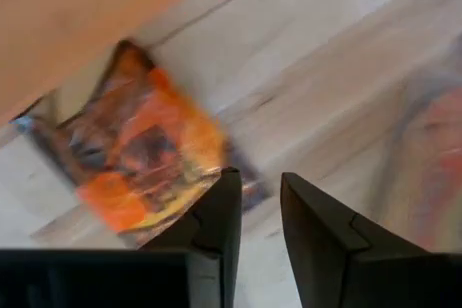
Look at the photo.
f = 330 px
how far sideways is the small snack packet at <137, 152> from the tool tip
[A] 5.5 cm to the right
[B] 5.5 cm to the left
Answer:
B
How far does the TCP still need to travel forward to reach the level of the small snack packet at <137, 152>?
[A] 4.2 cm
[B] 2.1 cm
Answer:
A
